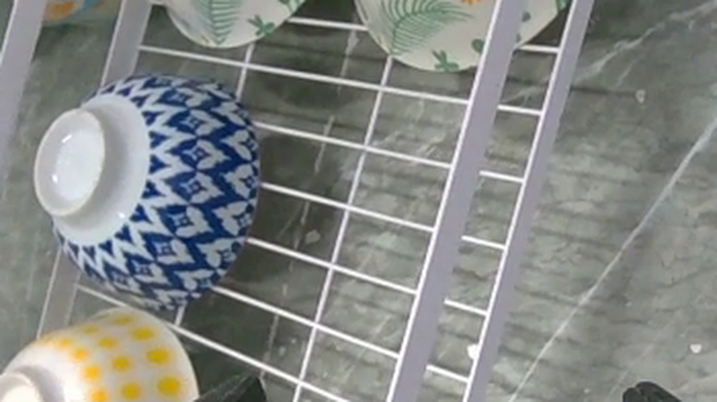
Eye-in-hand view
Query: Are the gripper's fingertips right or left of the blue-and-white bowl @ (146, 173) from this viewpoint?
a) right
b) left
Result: a) right
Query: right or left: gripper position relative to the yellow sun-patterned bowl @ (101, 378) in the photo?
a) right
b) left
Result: a) right
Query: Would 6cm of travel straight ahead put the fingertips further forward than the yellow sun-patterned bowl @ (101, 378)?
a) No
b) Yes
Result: a) No
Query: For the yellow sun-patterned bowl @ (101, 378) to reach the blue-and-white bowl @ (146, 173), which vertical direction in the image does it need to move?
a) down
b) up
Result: b) up
